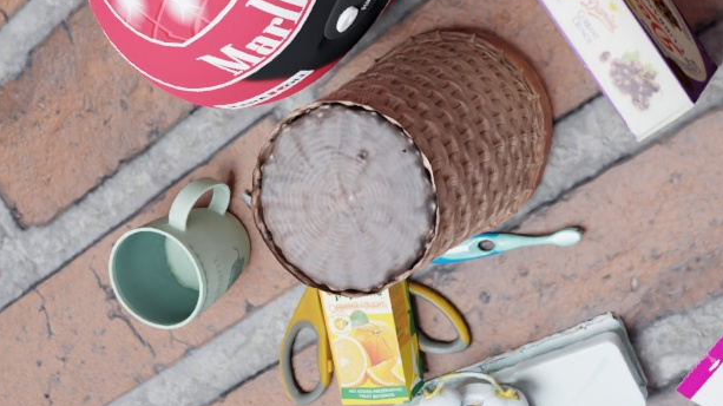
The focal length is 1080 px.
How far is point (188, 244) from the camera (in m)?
0.828
